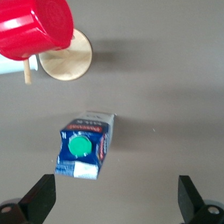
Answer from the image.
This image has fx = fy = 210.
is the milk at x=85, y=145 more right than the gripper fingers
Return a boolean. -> false
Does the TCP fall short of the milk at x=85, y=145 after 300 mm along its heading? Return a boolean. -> false
